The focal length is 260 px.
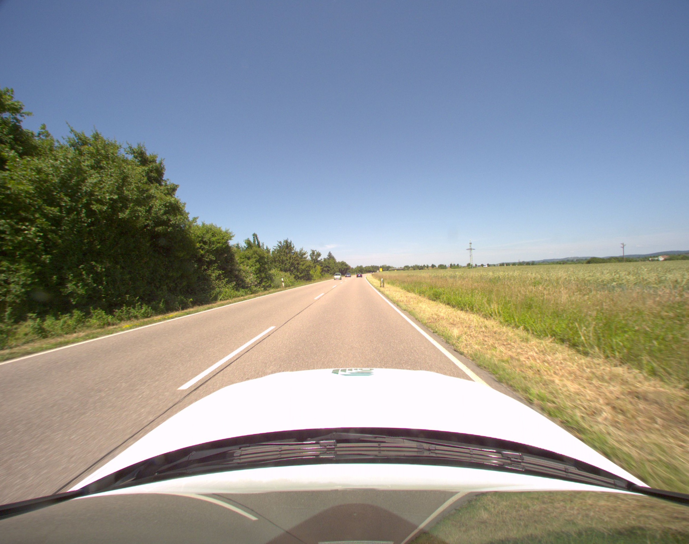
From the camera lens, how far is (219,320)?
8760mm

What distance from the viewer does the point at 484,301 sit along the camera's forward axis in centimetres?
876

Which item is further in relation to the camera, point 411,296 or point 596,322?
point 411,296

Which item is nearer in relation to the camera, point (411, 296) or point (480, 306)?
point (480, 306)

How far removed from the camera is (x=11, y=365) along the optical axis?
14.8 feet

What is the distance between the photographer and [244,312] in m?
10.3

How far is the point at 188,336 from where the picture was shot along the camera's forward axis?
6420mm

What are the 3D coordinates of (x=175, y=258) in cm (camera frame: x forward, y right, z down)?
(1454, -983, -69)

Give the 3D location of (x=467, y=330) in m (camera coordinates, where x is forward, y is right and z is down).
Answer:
(6.12, 2.80, 1.40)

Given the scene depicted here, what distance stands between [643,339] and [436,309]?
6.21 meters

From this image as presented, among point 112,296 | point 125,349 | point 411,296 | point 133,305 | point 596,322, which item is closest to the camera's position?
point 596,322

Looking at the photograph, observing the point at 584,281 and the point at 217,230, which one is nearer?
the point at 584,281

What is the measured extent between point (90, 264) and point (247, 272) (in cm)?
1368

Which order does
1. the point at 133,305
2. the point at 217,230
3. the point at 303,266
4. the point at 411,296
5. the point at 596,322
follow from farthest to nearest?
the point at 303,266, the point at 217,230, the point at 411,296, the point at 133,305, the point at 596,322

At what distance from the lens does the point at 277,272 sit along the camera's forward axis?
34714 millimetres

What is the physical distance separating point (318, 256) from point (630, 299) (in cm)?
7046

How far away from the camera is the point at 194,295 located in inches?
627

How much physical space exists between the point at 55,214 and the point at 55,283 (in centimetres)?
223

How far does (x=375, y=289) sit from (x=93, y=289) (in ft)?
58.6

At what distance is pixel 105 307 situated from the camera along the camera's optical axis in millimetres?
10078

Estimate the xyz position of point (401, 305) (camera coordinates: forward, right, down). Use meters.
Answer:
(11.19, 2.26, 1.50)

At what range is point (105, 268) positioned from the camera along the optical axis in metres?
9.90

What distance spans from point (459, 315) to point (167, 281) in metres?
14.2
